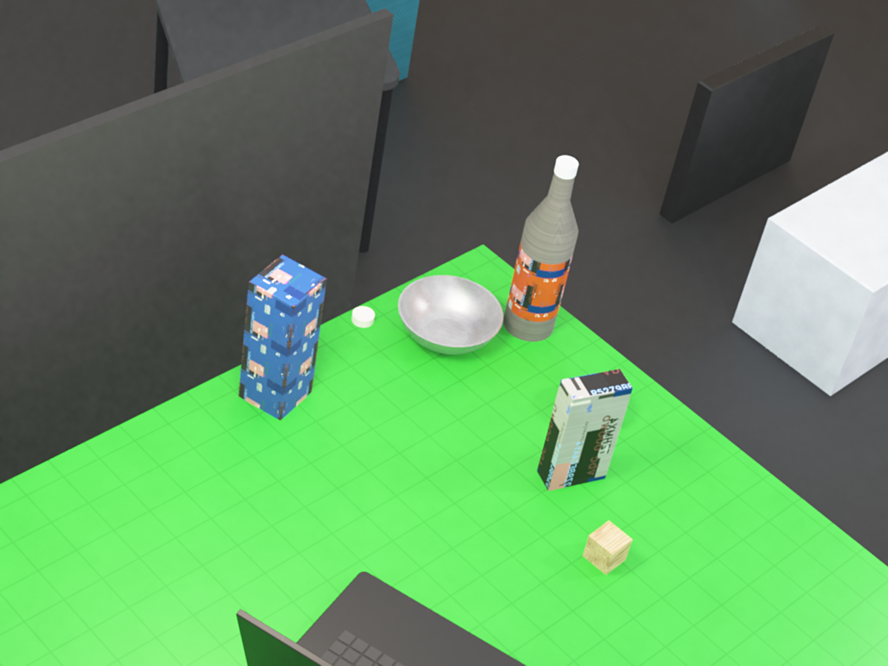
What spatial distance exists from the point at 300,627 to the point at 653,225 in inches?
83.26

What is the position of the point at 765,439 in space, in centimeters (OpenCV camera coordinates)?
(65.6, 21.8, 355.6)

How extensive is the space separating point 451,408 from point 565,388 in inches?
9.53

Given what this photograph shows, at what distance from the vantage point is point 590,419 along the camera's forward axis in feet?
7.412

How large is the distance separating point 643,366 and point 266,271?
155.8 cm

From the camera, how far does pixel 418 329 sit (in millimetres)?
2524

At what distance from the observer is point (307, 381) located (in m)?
2.374

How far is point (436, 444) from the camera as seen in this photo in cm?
236.9

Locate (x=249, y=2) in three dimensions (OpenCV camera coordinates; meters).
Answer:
(-0.404, -0.687, 3.625)

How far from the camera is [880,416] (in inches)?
144.01

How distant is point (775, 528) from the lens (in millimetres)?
2345

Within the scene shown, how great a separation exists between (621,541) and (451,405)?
1.098ft

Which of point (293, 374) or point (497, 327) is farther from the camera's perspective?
point (497, 327)

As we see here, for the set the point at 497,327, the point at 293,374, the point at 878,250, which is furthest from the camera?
the point at 878,250

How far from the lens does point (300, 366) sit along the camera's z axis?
7.635 feet

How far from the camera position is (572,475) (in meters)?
2.330

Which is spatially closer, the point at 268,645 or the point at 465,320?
the point at 268,645
